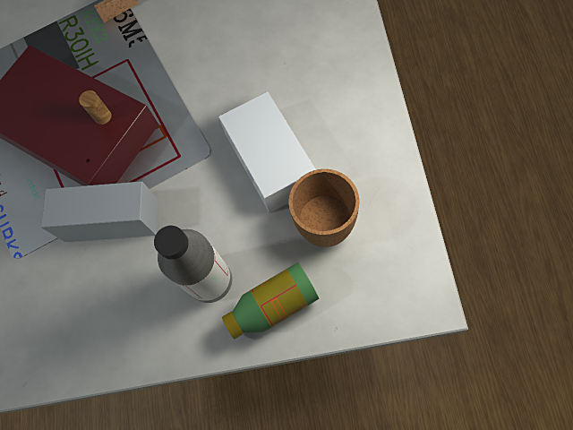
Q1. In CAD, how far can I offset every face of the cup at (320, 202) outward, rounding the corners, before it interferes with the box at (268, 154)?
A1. 0.5 centimetres.

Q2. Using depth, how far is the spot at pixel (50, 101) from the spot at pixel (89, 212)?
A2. 18.1 centimetres.

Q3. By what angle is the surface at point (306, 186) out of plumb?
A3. 2°.

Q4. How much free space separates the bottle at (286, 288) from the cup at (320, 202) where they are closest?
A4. 3.0 centimetres.

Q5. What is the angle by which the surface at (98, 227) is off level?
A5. 89°.

